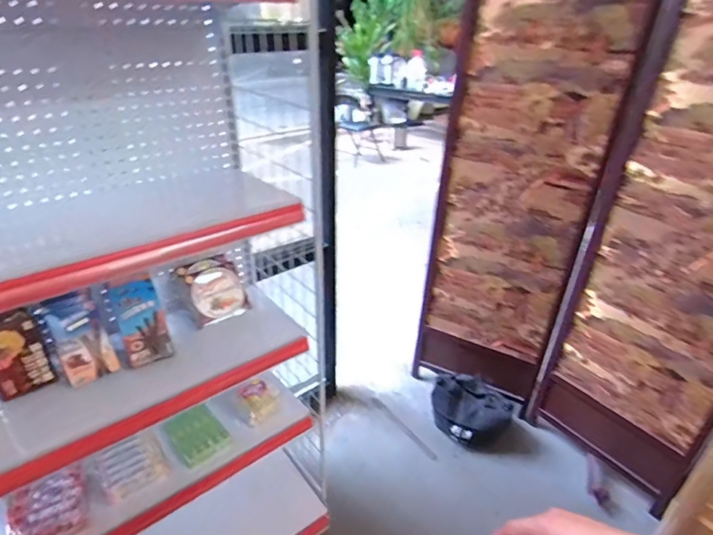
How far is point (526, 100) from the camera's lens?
1.305 m

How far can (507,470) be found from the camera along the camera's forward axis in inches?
59.11

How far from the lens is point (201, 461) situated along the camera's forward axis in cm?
101.3

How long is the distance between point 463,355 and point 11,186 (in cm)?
150.4

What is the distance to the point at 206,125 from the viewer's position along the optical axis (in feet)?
3.245

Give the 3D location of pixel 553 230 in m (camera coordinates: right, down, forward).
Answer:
(0.619, -0.116, 1.401)

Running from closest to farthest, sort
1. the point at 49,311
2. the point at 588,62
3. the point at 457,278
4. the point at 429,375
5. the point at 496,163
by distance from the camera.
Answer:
the point at 49,311, the point at 588,62, the point at 496,163, the point at 457,278, the point at 429,375

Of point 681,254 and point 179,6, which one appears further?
point 681,254

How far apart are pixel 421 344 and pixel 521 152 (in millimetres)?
855

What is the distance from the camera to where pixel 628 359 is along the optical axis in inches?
54.06

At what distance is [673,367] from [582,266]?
37.3 centimetres

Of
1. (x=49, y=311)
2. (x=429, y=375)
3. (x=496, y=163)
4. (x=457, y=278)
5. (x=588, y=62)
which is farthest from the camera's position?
(x=429, y=375)

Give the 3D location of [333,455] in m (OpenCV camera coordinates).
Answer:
(-0.079, 0.646, 1.536)

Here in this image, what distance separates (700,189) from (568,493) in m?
0.993

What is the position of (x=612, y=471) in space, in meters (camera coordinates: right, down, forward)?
(0.868, 0.694, 1.516)

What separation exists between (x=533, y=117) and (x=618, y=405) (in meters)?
0.955

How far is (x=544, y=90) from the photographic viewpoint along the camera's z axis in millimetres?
1271

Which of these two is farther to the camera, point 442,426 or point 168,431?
point 442,426

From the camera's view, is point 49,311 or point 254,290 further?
point 254,290

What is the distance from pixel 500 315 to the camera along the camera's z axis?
5.328 feet

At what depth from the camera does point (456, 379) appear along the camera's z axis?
5.549 feet

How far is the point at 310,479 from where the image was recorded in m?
1.325

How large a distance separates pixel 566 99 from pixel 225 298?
41.42 inches
